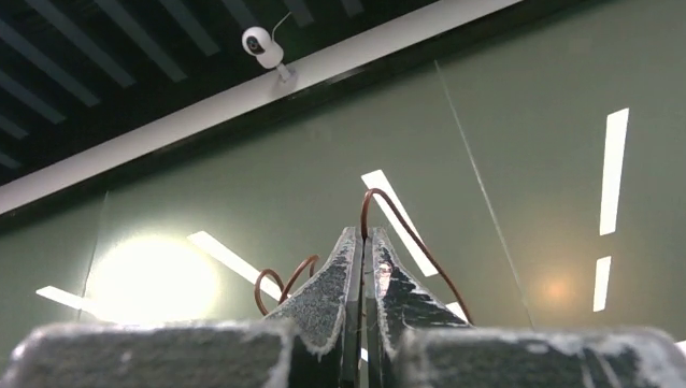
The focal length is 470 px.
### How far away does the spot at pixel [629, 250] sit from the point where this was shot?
30 inches

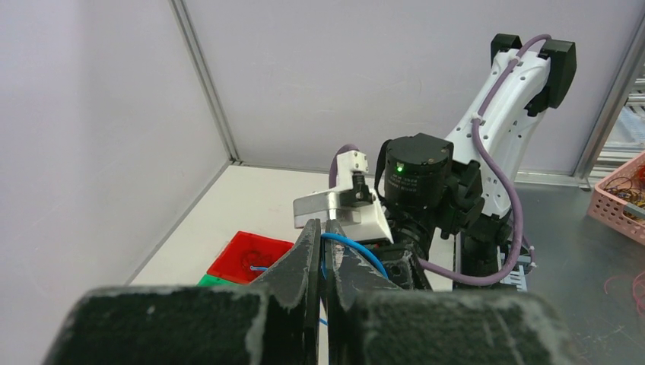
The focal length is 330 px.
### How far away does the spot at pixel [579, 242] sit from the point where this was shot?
27 inches

